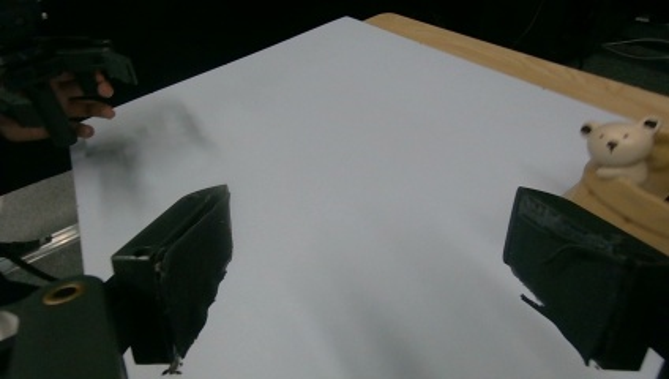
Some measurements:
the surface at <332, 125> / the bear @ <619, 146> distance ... 0.28 meters
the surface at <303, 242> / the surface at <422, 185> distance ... 0.12 meters
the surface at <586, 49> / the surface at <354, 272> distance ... 1.74 meters
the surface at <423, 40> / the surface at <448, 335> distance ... 0.50 meters
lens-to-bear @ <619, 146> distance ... 0.18 meters
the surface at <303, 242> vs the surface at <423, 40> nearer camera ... The surface at <303, 242>
